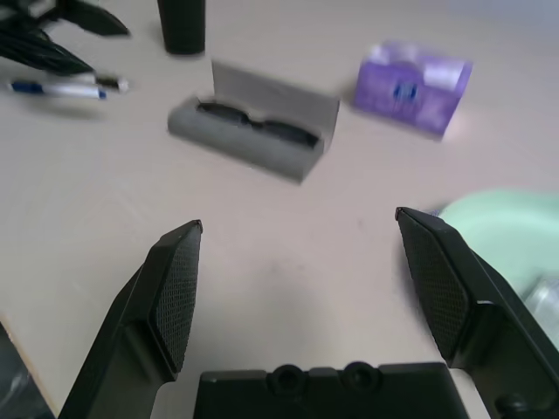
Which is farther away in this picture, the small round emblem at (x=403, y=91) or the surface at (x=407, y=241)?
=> Of the two, the small round emblem at (x=403, y=91) and the surface at (x=407, y=241), the farther is the small round emblem at (x=403, y=91).
